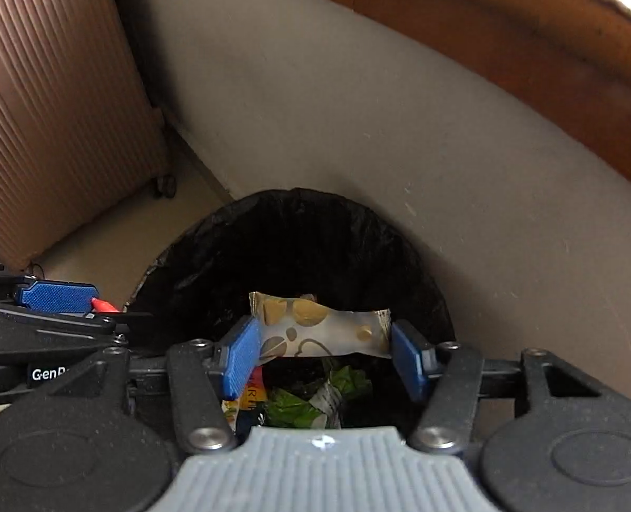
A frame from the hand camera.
depth offset the pink ribbed suitcase at (23, 70) relative to the black bag at (307, 222) = 7 cm
depth offset the surface at (194, 30) relative to the surface at (183, 354) = 39 cm
depth offset the surface at (297, 75) relative to the surface at (517, 70) = 20 cm
depth offset the surface at (327, 60) relative to the surface at (549, 242) = 8 cm
the pink ribbed suitcase at (23, 70) ↔ the black bag at (307, 222) distance = 56 cm
